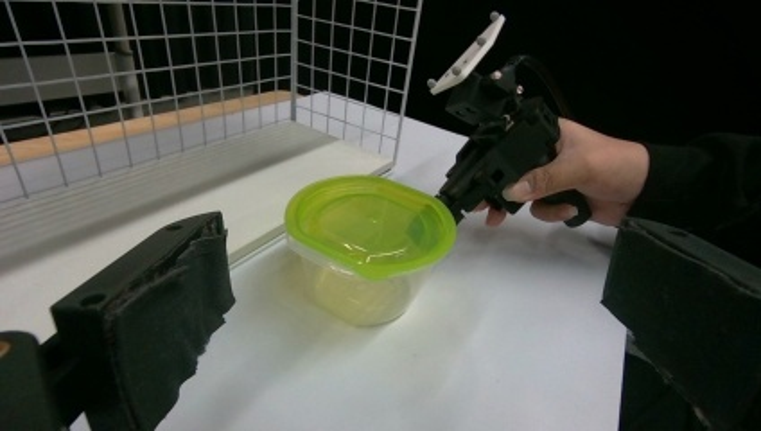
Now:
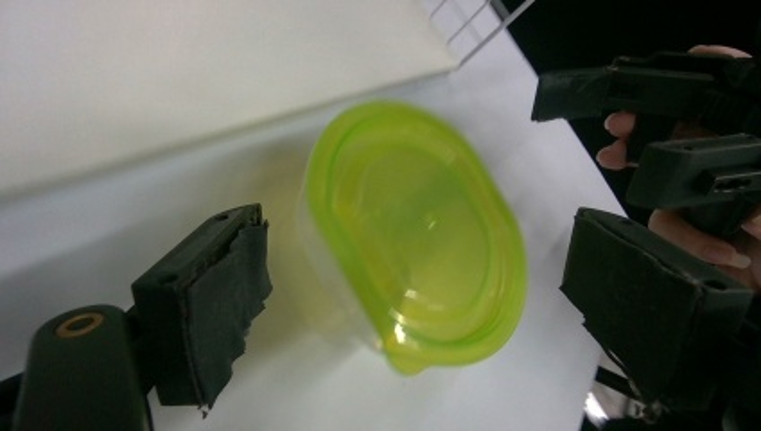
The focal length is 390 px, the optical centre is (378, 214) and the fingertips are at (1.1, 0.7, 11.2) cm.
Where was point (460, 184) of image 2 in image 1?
[385, 197]
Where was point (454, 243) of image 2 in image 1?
[394, 222]
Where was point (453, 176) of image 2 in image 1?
[379, 196]
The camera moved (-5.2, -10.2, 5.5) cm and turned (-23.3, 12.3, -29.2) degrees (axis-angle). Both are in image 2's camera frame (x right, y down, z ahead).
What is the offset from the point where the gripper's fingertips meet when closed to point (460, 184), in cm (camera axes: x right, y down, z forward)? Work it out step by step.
Same point in image 1: (385, 197)
Lens distortion: small
Corrected for the turn = (385, 197) rotated by (23.3, -12.3, 29.2) degrees = (351, 15)
Disparity in y = 15 - 184 = -169 px
Pixels from centre = 15 - 214 = -199 px
Depth = (focal length * move down - pixels from centre * move ahead) / disparity = (390 * (-10.2) - (-199) * 5.5) / (-169) = (-3978 - (-1094.5)) / (-169) = -2883.5 / (-169) = 17.1 cm
Right of the camera = (x - centre x) * depth / focal length = (460 - 378) * 17.1 / 390 = 3.6 cm
Down from the camera = (y - centre y) * depth / focal length = (184 - 214) * 17.1 / 390 = -1.3 cm
From the fingertips = (right, down, depth) - fingertips = (3.6, -1.3, 17.1) - (1.1, 0.7, 11.2) = (2.5, -2.0, 5.9) cm
Between the fingers? no
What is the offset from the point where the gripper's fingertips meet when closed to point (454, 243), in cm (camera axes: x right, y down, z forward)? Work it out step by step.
Same point in image 1: (394, 222)
Lens distortion: small
Corrected for the turn = (394, 222) rotated by (23.3, -12.3, 29.2) degrees = (346, 46)
Disparity in y = 46 - 243 = -197 px
Pixels from centre = 46 - 214 = -168 px
Depth = (focal length * move down - pixels from centre * move ahead) / disparity = (390 * (-10.2) - (-168) * 5.5) / (-197) = (-3978 - (-924)) / (-197) = -3054 / (-197) = 15.5 cm
Right of the camera = (x - centre x) * depth / focal length = (454 - 378) * 15.5 / 390 = 3.0 cm
Down from the camera = (y - centre y) * depth / focal length = (243 - 214) * 15.5 / 390 = 1.2 cm
From the fingertips = (right, down, depth) - fingertips = (3.0, 1.2, 15.5) - (1.1, 0.7, 11.2) = (1.9, 0.5, 4.3) cm
Between the fingers? no
